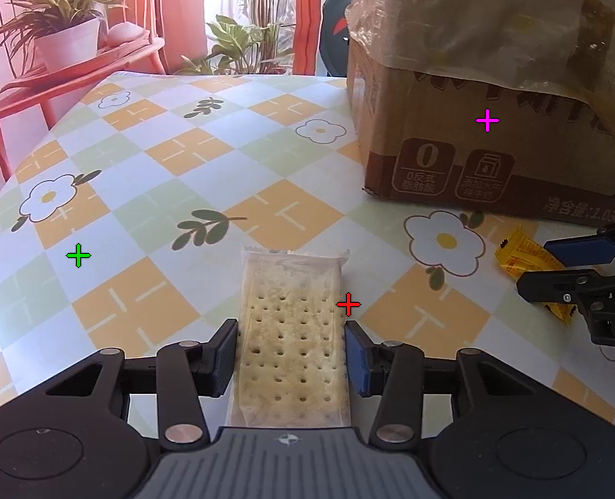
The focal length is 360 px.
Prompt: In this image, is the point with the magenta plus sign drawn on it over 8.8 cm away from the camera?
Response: Yes

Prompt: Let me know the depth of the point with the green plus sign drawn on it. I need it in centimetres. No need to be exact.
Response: 19

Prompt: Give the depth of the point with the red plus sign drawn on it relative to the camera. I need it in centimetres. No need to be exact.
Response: 19

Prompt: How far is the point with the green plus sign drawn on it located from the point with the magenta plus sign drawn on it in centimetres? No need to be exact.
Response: 27

